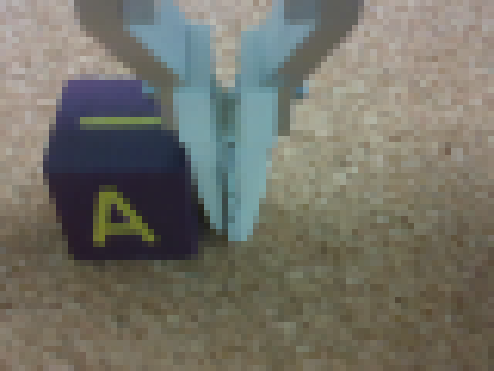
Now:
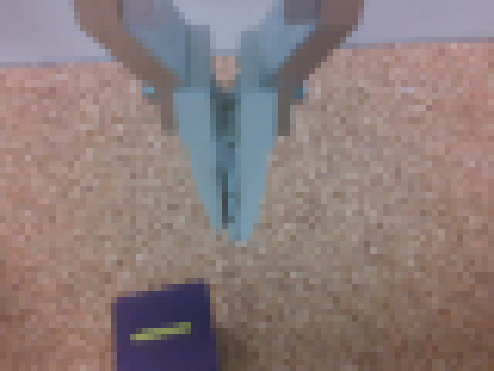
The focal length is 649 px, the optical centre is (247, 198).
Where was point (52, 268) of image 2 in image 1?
out of view
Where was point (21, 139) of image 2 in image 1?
out of view
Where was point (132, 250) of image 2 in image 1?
out of view
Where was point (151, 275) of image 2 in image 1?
out of view
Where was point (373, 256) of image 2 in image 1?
hidden
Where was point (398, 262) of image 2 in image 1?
hidden
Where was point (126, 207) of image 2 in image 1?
out of view
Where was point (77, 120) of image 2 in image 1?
out of view
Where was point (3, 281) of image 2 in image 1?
out of view
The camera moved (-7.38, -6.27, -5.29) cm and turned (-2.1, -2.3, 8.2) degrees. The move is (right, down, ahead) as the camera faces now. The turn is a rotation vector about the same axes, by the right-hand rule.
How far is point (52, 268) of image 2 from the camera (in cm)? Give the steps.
Same point in image 1: out of view, so can't triangulate
Estimated depth ~ 28.3 cm
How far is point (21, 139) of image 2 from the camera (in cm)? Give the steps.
Same point in image 1: out of view, so can't triangulate
Estimated depth ~ 33.1 cm
